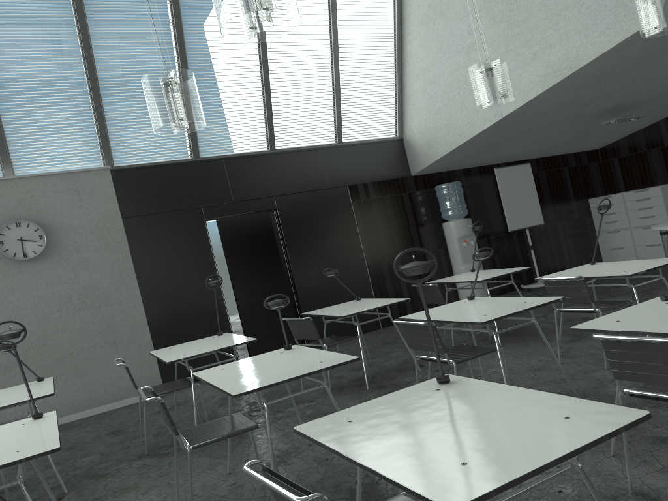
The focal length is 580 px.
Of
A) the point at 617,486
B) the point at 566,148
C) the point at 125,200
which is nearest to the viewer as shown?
the point at 617,486

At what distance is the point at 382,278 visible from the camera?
7881 millimetres

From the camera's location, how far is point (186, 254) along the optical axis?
674cm

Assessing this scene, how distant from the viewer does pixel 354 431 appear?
6.19 feet

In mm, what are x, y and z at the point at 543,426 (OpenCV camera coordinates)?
(585, 492, 1619)

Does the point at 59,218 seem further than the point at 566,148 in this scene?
No

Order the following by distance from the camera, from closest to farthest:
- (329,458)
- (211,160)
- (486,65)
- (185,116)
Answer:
1. (329,458)
2. (185,116)
3. (486,65)
4. (211,160)

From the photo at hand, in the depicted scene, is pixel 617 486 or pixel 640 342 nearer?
pixel 640 342

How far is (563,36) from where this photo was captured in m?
5.70

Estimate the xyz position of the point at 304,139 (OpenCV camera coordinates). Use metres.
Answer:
(-0.38, -1.45, 7.54)

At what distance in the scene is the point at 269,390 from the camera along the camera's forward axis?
18.2ft

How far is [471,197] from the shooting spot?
8.71 m

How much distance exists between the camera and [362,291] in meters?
7.74

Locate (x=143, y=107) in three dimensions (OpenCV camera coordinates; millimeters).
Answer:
(-2140, -1598, 6488)

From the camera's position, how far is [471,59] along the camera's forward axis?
683cm

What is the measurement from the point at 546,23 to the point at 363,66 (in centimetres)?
260

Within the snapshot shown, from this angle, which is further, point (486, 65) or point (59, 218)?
point (59, 218)

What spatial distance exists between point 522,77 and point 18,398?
218 inches

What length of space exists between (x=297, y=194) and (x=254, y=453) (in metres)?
4.16

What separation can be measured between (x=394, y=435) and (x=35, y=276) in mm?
5161

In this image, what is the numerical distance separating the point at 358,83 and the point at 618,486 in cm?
626

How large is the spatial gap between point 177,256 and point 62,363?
5.42 ft

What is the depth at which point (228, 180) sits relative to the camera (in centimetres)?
704
